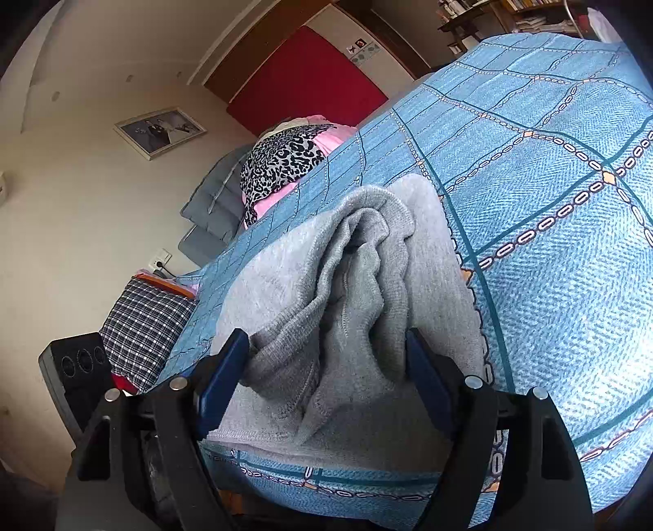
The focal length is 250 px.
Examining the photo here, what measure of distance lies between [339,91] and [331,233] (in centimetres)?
355.5

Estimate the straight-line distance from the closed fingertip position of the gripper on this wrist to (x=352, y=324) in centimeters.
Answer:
1.6

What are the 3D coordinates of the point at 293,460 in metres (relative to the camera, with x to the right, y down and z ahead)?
(-0.022, 0.138, 0.140)

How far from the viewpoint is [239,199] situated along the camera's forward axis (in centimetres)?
186.0

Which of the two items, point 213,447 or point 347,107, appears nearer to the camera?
point 213,447

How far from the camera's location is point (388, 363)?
0.389 ft

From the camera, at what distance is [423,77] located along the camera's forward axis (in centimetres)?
179.0

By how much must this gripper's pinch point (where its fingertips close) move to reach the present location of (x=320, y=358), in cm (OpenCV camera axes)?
(-0.3, 1.3, 0.2)

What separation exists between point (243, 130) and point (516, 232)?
3.870 m

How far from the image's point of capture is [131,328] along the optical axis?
0.720m

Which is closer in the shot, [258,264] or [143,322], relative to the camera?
[258,264]

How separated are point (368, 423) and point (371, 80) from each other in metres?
3.734

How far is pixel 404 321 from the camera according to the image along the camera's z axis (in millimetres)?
129

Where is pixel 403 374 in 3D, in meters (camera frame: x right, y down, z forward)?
(0.039, 0.053, 0.112)

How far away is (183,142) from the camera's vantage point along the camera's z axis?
2048 millimetres

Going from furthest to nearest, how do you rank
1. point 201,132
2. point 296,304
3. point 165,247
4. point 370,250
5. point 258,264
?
point 201,132, point 165,247, point 258,264, point 370,250, point 296,304

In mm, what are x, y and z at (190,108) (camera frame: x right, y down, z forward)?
(-1723, -2054, 2429)

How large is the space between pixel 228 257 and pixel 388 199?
2.992 feet

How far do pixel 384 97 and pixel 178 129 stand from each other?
2.617 metres

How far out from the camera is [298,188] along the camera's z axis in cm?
78.4

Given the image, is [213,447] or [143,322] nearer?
[213,447]

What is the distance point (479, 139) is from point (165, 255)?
168.6 centimetres

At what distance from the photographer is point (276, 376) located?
0.115 metres

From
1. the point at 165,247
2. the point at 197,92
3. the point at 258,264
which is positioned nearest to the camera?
the point at 258,264

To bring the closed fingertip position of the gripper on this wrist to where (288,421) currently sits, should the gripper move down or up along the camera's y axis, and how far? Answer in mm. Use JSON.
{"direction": "down", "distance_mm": 48}

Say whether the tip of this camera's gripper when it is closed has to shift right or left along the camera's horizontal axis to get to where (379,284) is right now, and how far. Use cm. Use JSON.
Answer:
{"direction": "right", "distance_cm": 3.2}

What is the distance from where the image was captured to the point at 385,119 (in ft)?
1.987
